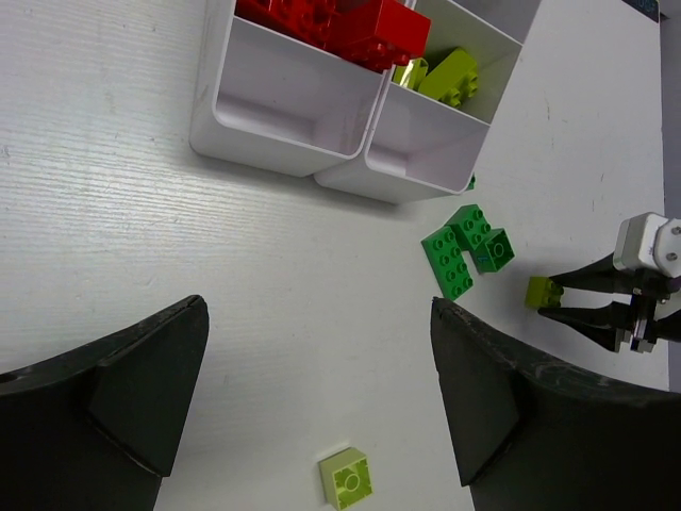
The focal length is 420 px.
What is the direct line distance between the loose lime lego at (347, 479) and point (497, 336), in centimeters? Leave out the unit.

25.7

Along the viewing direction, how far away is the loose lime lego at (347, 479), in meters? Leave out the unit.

0.312

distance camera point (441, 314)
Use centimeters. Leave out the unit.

13.2

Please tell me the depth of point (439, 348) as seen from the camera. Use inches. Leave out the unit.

5.3

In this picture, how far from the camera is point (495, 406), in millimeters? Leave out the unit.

88

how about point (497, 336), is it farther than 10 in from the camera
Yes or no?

No.

